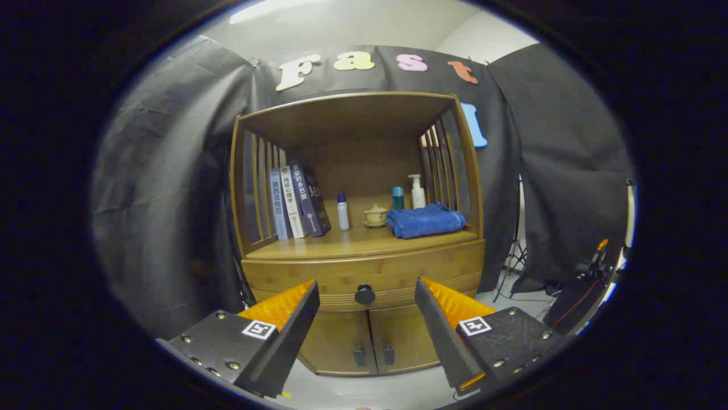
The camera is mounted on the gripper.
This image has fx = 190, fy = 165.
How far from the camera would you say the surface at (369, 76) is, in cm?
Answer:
73.2 cm
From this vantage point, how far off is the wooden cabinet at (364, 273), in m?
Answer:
0.346 m
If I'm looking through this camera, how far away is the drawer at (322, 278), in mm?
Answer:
343 mm
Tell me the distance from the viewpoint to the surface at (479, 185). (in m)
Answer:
0.356 m
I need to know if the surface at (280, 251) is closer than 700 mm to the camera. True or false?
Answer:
true
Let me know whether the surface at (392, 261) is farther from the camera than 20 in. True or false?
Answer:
false
